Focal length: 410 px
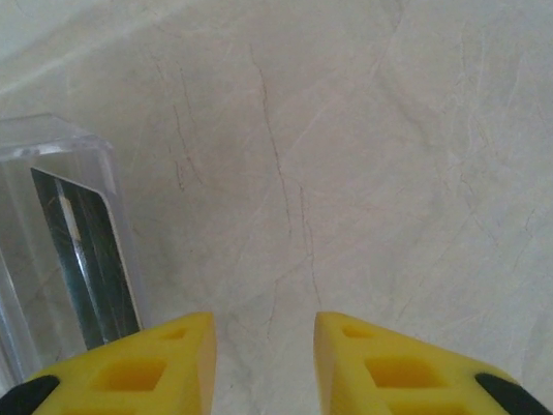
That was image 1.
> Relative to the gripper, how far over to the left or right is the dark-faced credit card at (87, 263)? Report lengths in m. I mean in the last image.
0.059 metres to the left
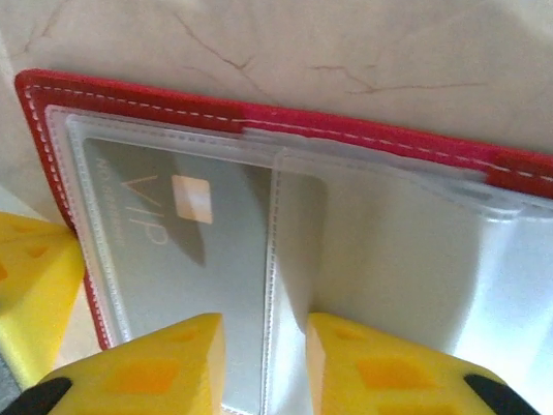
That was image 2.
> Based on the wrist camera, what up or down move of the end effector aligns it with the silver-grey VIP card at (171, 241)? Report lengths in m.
0.015 metres up
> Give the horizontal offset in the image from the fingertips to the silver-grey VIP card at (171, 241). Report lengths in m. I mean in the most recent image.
0.023 metres to the left
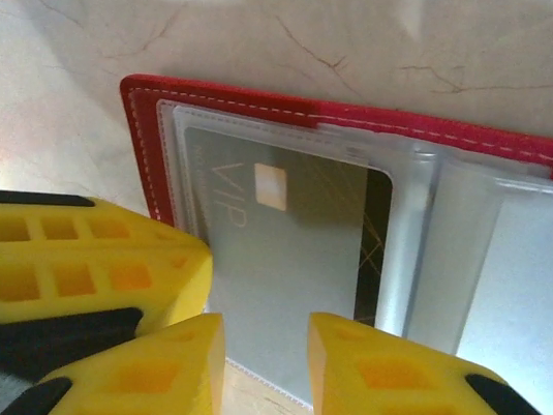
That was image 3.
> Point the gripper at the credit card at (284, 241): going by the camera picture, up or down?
Up
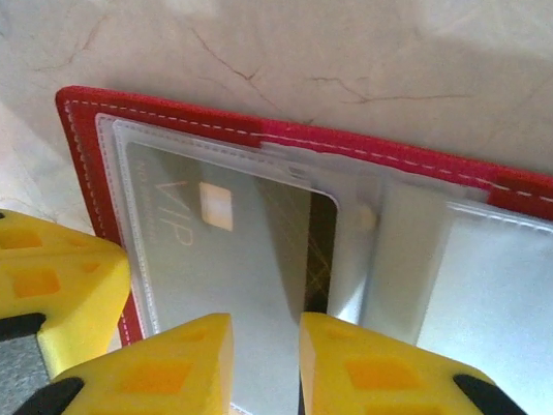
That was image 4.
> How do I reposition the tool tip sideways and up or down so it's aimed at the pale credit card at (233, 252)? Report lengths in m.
0.008 metres to the left and 0.013 metres up
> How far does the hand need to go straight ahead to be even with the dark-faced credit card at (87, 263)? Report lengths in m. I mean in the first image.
0.042 metres
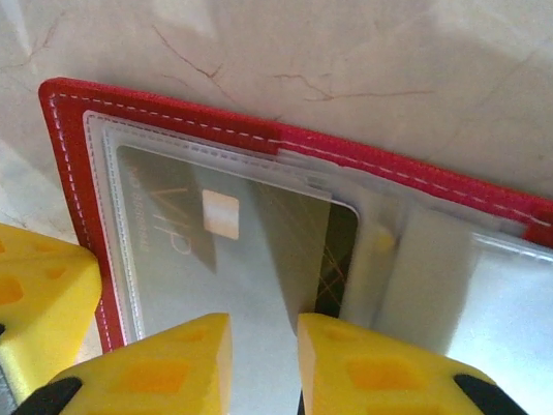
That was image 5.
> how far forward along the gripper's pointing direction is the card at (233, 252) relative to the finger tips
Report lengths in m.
0.009 metres
